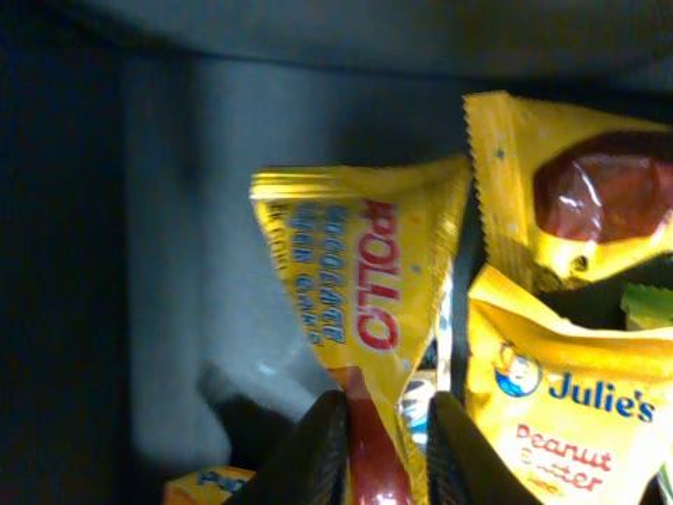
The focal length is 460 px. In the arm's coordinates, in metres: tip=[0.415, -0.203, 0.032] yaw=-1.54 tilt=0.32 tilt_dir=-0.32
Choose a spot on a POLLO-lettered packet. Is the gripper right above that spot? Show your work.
POLLO-lettered packet: pixel (354, 281)
Going straight down, the gripper lands at: (380, 414)
Error right in the picture ≈ -0.005 m
Error up in the picture ≈ 0.027 m
Picture right, in the arm's axes = (cos(yaw), sin(yaw)) = (cos(-1.54), sin(-1.54)) = (0.031, -1.000)
Picture up, in the arm's axes = (-sin(yaw), cos(yaw)) = (1.000, 0.031)
Move = error right * picture right + error up * picture up = -0.005 * (0.031, -1.000) + 0.027 * (1.000, 0.031) = (0.027, 0.006) m
Goal = tip + move = (0.415, -0.203) + (0.027, 0.006) = (0.442, -0.197) m
Length of the move = sqrt(0.027^2 + 0.006^2) = 0.028 m
Lined up (within 0.02 m)? 0.028 >= 0.02, so no
